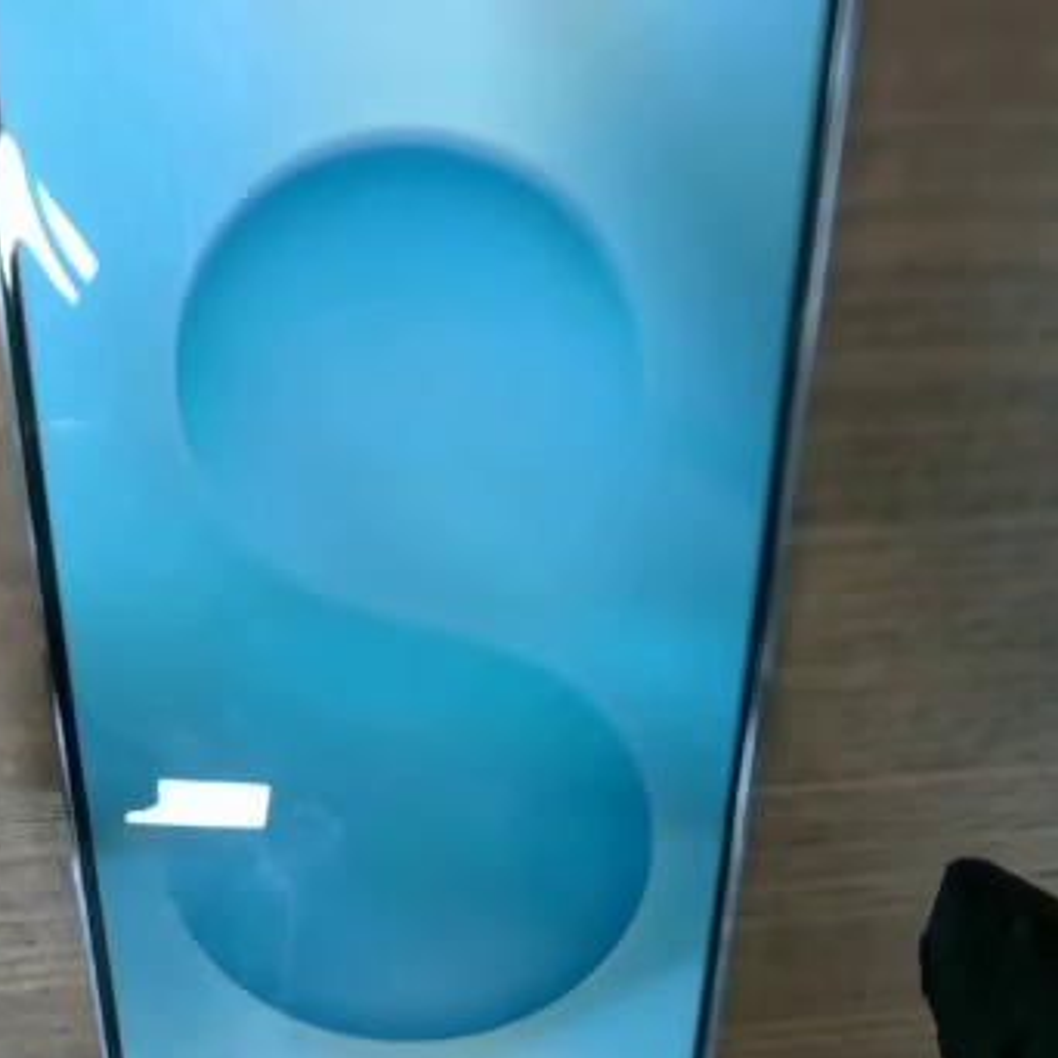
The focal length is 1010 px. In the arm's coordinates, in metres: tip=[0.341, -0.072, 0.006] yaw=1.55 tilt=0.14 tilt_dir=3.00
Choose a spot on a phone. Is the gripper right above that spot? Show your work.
Phone: pixel (406, 233)
Where the gripper would land: (437, 821)
Offset right in the picture: about -0.003 m
Offset up in the picture: about 0.061 m
Picture right, in the arm's axes = (cos(yaw), sin(yaw)) = (cos(1.55), sin(1.55)) = (0.021, 1.000)
Picture up, in the arm's axes = (-sin(yaw), cos(yaw)) = (-1.000, 0.021)
Move = offset right * picture right + offset up * picture up = -0.003 * (0.021, 1.000) + 0.061 * (-1.000, 0.021) = (-0.061, -0.002) m
New position = tip + move = (0.341, -0.072) + (-0.061, -0.002) = (0.280, -0.074) m
Length of the move = sqrt((-0.061)^2 + (-0.002)^2) = 0.061 m
Lined up (within 0.02 m)? 0.061 >= 0.02, so no
